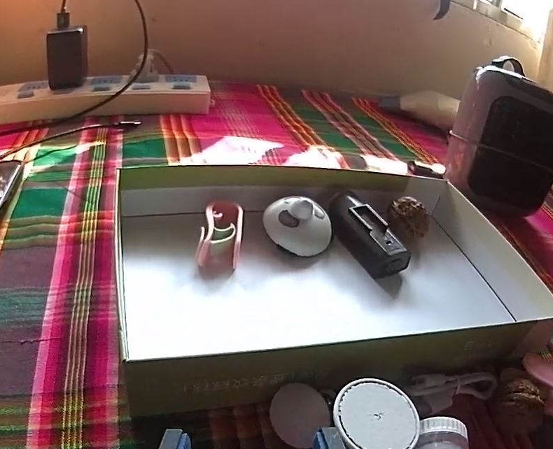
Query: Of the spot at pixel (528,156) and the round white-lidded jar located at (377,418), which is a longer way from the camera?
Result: the spot at pixel (528,156)
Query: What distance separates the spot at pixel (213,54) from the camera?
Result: 55.5 cm
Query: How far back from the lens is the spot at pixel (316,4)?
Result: 54.5 cm
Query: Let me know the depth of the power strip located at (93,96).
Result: 39.6 cm
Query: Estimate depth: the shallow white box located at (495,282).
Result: 26.7 cm
